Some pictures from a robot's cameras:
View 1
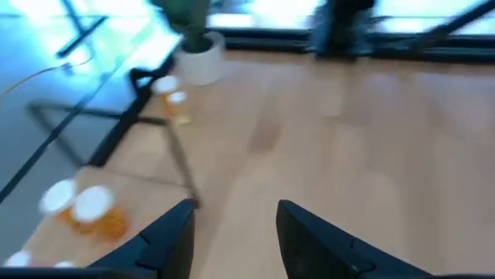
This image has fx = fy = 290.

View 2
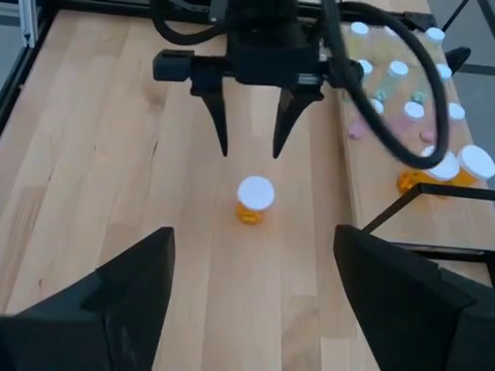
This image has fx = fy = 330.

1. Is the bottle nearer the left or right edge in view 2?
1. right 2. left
1
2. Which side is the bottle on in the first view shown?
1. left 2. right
1
